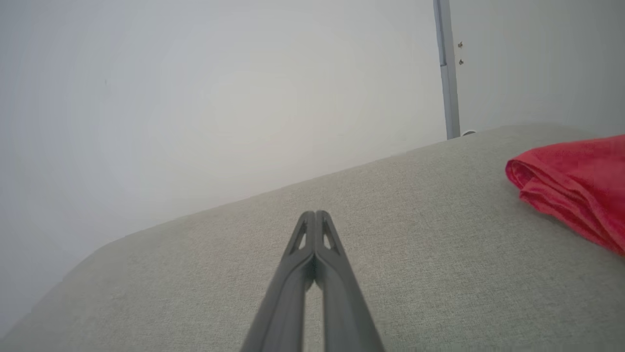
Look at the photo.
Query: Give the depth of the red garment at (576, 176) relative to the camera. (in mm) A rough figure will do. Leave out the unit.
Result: 206
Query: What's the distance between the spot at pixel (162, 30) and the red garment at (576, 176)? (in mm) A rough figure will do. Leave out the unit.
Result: 661
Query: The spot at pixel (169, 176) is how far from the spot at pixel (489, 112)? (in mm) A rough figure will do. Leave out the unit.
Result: 834
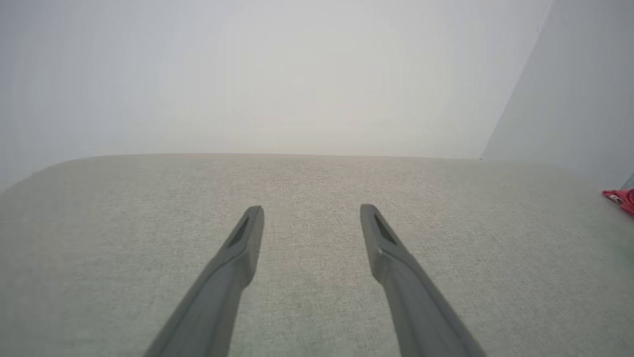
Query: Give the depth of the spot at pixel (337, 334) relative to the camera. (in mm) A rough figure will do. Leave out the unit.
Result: 174
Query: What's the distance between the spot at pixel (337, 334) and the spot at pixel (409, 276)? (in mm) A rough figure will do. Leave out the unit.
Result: 138
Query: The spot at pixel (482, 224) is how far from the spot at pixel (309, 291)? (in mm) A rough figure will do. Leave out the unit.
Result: 228
